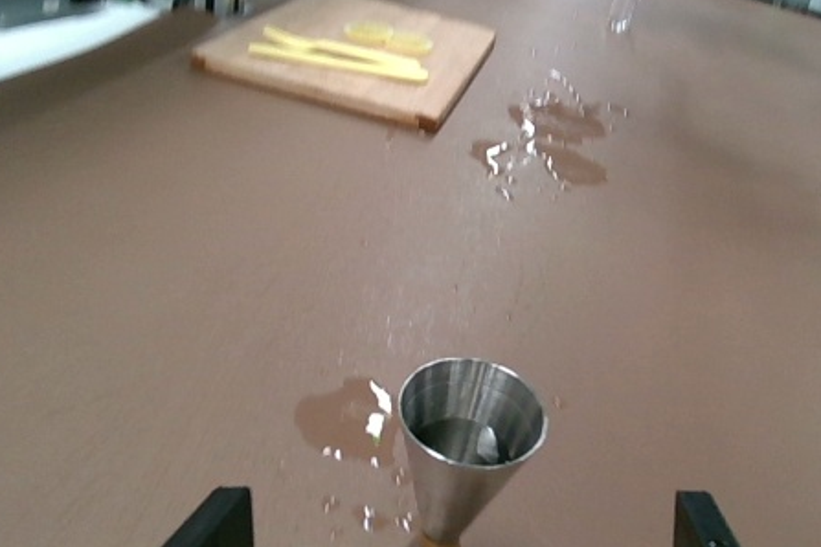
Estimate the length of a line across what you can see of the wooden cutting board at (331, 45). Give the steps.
True size ≈ 24.5 cm
Edges: (243, 22), (467, 82)
Apparent size = sqrt((467 - 243)^2 + (82 - 22)^2) = 232 px
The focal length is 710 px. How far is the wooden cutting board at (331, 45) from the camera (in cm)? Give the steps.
Depth = focal length * true size / apparent size = 710 * 24.5 / 232 = 75.0 cm
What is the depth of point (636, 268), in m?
0.55
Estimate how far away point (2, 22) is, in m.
0.65
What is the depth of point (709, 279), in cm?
55.8
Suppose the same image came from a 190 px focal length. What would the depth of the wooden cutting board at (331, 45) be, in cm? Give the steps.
Depth = focal length * true size / apparent size = 190 * 24.5 / 232 = 20.1 cm
